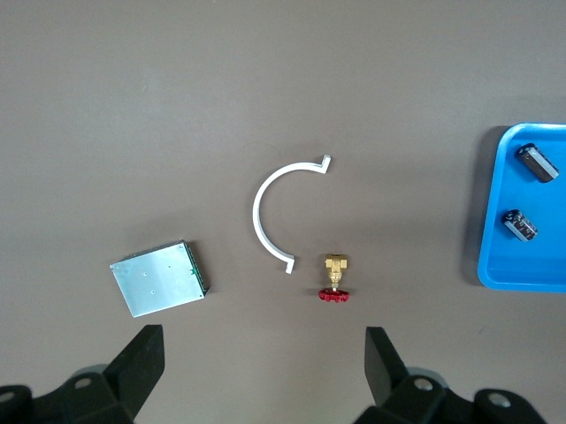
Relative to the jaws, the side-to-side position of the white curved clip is 6.4 centimeters to the right.
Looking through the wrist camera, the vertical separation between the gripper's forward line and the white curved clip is 10.3 centimeters up.
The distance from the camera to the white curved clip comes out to 52.2 centimeters.
